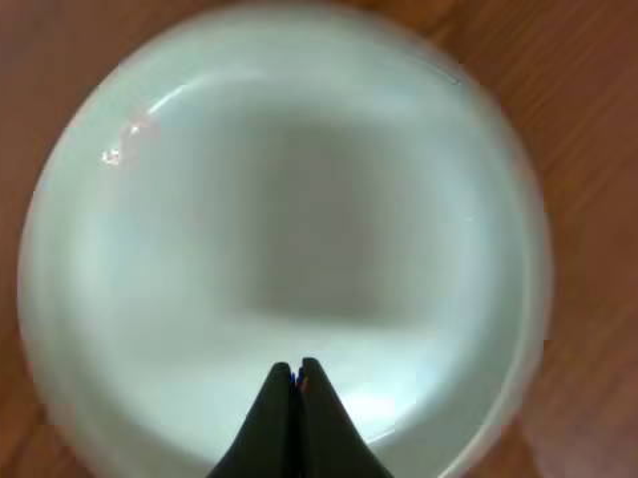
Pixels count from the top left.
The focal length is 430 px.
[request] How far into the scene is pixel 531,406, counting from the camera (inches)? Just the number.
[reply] 6.3
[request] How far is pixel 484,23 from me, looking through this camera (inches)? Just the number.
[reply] 7.4
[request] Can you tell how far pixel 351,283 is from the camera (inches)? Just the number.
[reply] 7.1
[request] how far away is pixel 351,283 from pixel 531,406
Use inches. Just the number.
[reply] 3.1
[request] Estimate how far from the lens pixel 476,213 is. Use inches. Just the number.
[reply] 6.9
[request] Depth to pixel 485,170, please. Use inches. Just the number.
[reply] 6.9
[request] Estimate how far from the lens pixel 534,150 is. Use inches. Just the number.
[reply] 6.9
